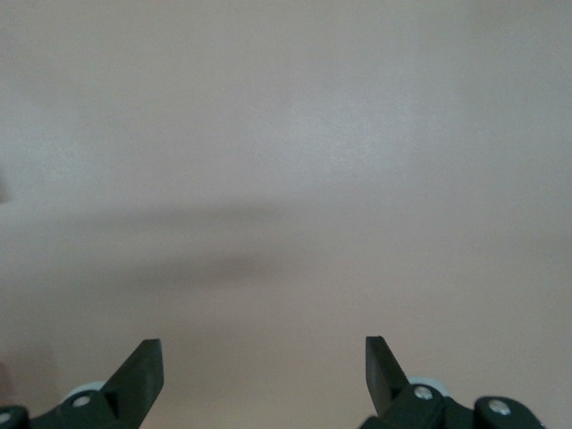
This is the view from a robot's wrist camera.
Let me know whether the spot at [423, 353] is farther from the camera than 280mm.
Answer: yes
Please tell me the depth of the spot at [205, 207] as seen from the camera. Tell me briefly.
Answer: It's roughly 576mm from the lens.
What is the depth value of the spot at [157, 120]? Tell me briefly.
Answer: 556mm, roughly.
